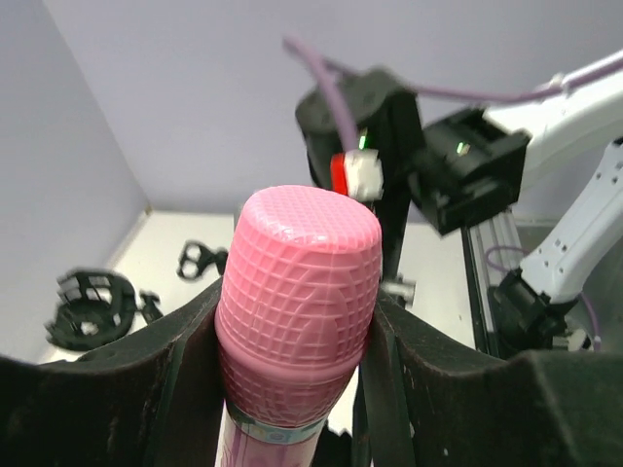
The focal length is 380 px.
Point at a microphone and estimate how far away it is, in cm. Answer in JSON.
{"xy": [302, 277], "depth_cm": 8.9}
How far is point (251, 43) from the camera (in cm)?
64.3
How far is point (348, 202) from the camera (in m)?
0.110
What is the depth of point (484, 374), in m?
0.043
